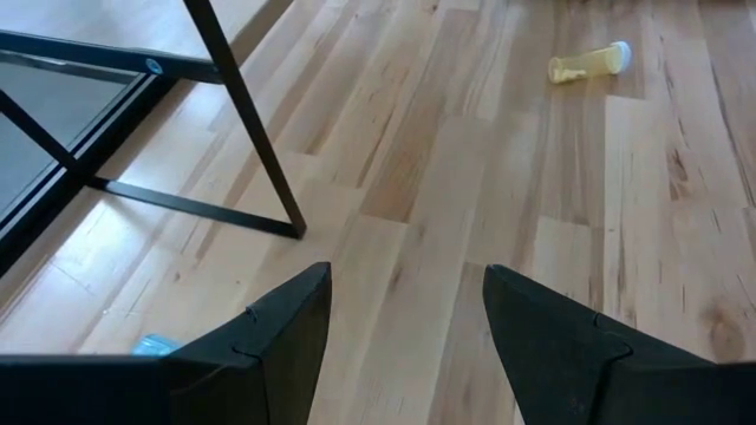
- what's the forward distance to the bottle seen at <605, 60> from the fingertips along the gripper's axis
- About 26.3 cm, forward only.
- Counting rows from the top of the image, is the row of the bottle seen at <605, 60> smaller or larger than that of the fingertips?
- The row number is smaller for the bottle seen at <605, 60>.
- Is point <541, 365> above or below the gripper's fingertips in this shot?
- Point <541, 365> appears below the gripper's fingertips in the shot.
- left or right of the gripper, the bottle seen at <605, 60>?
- Right, judging by the image.
